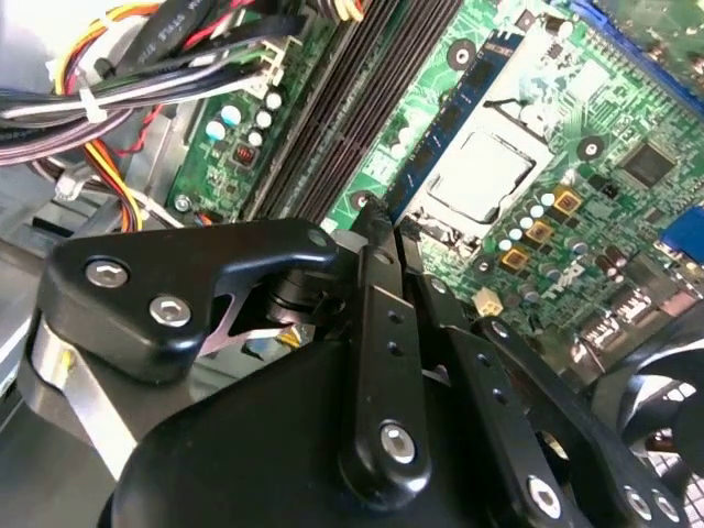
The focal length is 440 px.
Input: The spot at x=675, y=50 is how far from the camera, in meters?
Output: Approximately 0.137 meters.
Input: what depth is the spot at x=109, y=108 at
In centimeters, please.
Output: Approximately 11.7 centimeters.
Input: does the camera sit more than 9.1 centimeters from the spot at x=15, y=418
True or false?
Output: True.
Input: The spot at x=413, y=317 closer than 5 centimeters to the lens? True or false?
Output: False.
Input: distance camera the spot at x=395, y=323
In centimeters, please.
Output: Approximately 9.1 centimeters.
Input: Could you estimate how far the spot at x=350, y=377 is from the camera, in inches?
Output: Approximately 3.0 inches.
